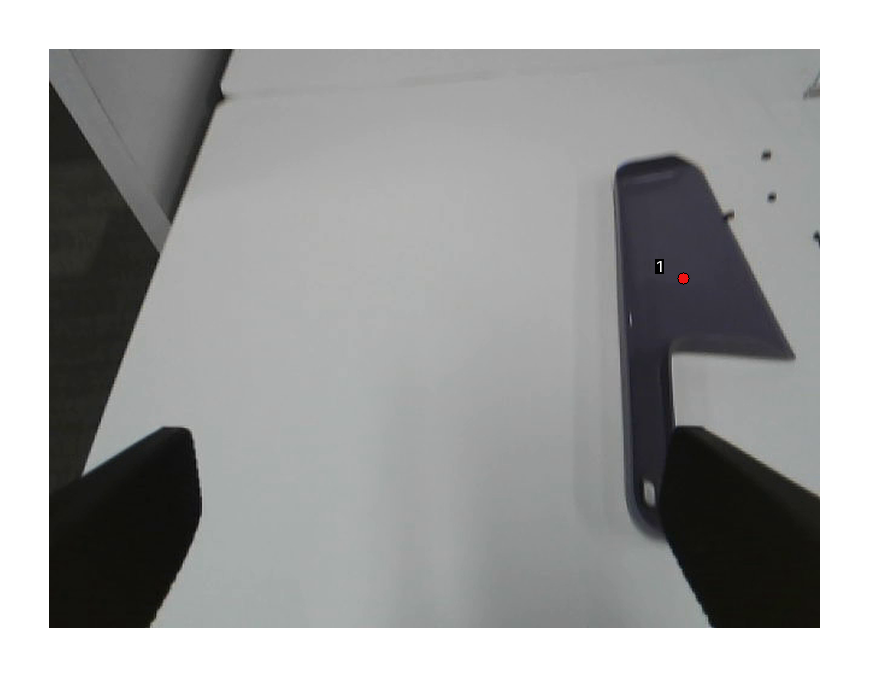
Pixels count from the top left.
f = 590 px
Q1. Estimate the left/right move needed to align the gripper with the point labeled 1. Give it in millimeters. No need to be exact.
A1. 198 mm to the right

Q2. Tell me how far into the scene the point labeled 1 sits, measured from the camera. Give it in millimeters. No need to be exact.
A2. Approximately 461 mm

